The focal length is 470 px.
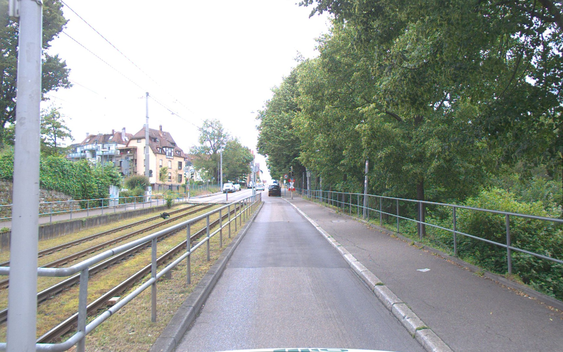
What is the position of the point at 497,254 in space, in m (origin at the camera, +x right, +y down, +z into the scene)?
(6.62, 2.42, 14.81)

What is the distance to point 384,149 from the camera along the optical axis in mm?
13439

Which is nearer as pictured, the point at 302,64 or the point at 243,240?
the point at 243,240

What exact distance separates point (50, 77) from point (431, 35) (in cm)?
418

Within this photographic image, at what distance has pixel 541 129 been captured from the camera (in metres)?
7.25

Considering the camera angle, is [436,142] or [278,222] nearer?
[436,142]

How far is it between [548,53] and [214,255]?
6835mm

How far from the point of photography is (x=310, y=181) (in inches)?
1983

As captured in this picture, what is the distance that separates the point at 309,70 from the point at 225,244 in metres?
5.99

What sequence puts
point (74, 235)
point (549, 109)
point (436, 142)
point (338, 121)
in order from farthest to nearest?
point (74, 235) → point (338, 121) → point (436, 142) → point (549, 109)

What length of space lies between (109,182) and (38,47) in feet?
111

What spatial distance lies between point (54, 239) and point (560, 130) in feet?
64.4

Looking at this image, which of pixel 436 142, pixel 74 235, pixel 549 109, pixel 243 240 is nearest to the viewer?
pixel 549 109

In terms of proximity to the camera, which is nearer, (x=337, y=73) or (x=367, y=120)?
(x=367, y=120)

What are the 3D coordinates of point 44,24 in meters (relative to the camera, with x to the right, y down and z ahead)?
(-1.24, -0.73, 2.43)

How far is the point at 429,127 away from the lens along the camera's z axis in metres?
12.2

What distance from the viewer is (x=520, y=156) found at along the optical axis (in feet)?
26.7

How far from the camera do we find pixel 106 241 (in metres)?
19.6

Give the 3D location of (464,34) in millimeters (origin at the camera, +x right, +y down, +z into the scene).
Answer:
(2134, -1591, 5682)

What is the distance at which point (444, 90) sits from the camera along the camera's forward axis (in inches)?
338

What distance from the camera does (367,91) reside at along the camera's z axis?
520 inches

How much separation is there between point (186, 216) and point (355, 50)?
27.9 m

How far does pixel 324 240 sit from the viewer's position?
13.0m
